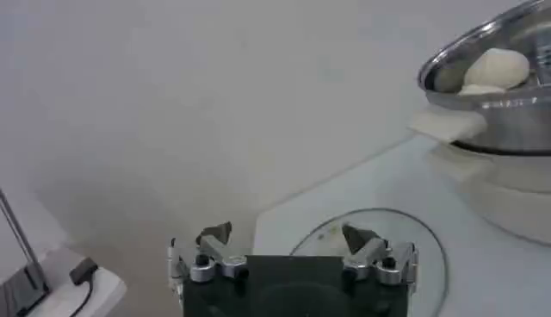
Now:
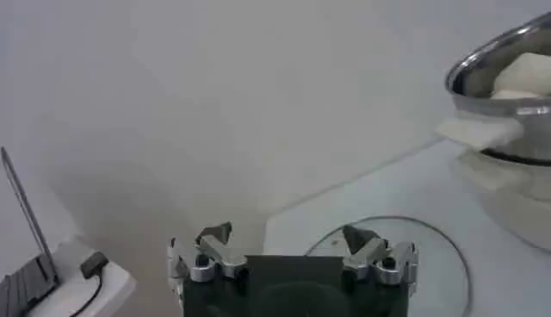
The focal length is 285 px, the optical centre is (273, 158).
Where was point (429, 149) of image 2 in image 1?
[409, 142]
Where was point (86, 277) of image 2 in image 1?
[76, 284]
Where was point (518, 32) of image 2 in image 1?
[483, 29]
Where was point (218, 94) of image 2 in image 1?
[201, 95]
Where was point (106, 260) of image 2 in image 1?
[96, 266]
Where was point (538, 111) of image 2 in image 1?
[501, 105]
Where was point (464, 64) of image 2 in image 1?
[435, 60]
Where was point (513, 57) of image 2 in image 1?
[481, 53]
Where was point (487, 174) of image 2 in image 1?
[458, 165]
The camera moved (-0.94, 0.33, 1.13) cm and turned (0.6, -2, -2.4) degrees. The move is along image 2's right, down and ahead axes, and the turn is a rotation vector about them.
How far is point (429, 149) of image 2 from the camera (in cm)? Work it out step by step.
Same point in image 1: (409, 142)
Lens distortion: small
With the camera's turn undone = (409, 142) rotated by (-0.6, 2, 2.4) degrees = (422, 151)
Shift in x = 422 - 429 = -7 px, too small to triangulate
Depth ≈ 66.0 cm
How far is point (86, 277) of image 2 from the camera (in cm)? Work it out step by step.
Same point in image 1: (76, 284)
Lens distortion: small
With the camera's turn undone = (76, 284) rotated by (-0.6, 2, 2.4) degrees = (85, 277)
Shift in x = 85 - 86 = -1 px, too small to triangulate
Depth ≈ 46.0 cm
